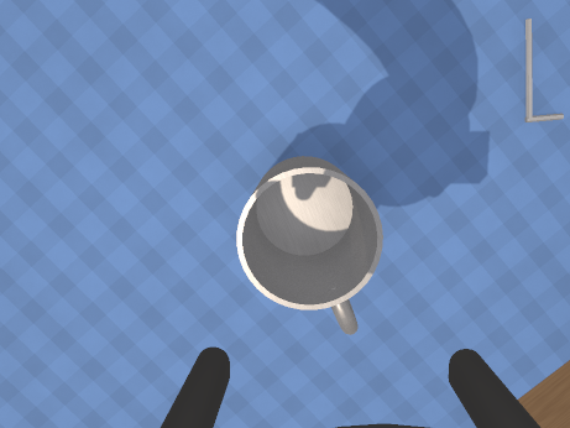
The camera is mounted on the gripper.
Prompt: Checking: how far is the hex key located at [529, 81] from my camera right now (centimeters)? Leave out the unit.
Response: 31.3

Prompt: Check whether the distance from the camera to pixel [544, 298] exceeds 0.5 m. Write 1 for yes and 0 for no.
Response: 0

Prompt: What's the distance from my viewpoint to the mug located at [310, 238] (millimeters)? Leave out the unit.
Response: 336

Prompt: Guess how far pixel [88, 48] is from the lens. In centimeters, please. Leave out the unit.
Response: 31.8

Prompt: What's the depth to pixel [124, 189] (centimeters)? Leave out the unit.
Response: 33.6

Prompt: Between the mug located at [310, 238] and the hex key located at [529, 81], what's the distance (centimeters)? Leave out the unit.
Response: 19.2

